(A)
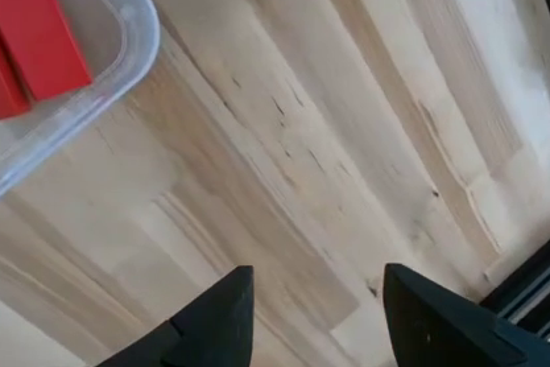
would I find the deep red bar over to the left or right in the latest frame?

left

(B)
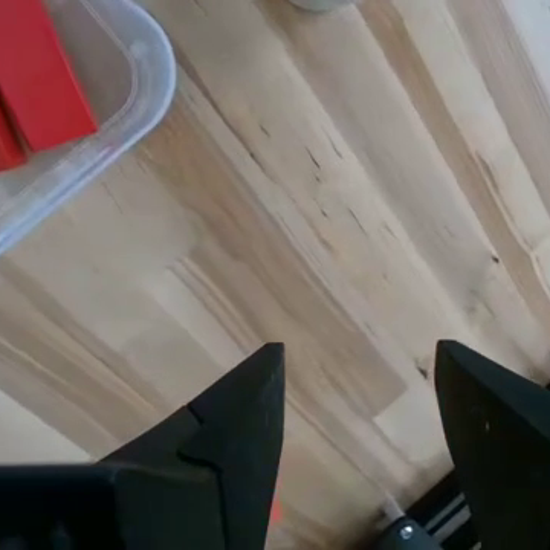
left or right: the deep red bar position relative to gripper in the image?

left

